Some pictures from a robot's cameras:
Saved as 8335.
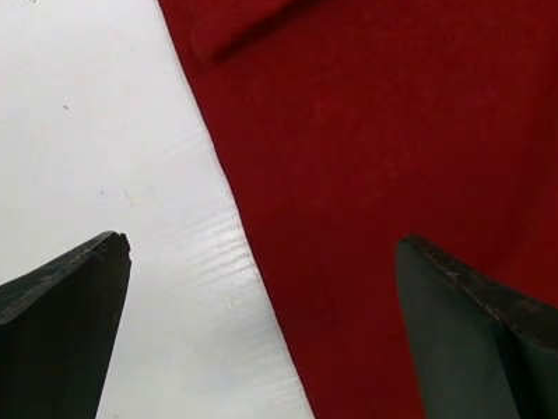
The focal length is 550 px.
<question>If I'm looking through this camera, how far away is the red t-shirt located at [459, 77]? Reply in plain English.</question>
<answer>The red t-shirt located at [459, 77] sits about 219mm away.</answer>
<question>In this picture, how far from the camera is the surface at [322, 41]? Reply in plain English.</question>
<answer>That's 231mm.</answer>
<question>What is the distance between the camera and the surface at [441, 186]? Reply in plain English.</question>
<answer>220mm or so.</answer>
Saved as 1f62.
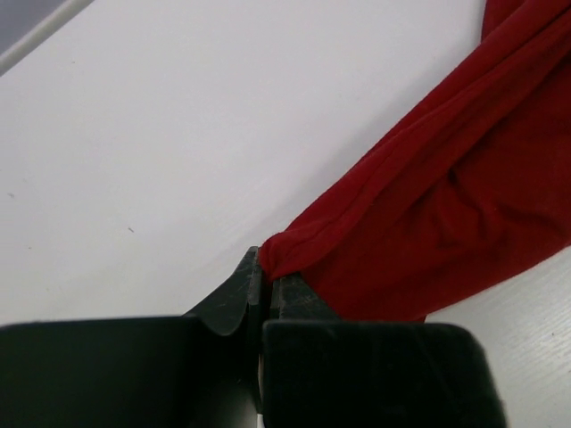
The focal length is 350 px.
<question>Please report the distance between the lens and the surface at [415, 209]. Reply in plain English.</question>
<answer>That's 207mm.</answer>
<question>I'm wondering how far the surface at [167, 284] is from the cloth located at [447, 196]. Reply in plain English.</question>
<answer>Looks like 210mm.</answer>
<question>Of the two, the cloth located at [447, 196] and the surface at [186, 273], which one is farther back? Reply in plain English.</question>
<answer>Probably the surface at [186, 273].</answer>
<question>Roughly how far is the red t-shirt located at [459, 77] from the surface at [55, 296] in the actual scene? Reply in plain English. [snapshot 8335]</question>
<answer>Just about 177mm.</answer>
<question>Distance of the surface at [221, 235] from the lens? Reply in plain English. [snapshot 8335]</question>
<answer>Looks like 243mm.</answer>
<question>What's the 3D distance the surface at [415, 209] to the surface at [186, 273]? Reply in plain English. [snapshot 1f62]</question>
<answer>About 172mm.</answer>
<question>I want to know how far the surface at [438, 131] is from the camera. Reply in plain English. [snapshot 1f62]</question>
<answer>Around 190mm.</answer>
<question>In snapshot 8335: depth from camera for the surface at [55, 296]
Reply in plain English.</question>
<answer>Somewhere near 104mm.</answer>
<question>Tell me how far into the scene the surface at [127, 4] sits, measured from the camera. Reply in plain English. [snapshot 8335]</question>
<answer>The depth is 253mm.</answer>
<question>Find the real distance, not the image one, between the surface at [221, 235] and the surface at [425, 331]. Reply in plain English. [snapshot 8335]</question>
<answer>Approximately 137mm.</answer>
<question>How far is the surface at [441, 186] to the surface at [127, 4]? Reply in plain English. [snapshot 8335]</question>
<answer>About 166mm, straight-line.</answer>
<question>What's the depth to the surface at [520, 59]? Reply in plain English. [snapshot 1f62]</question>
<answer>190mm, roughly.</answer>
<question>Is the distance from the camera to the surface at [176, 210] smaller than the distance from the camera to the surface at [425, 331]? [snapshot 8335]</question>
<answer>No.</answer>
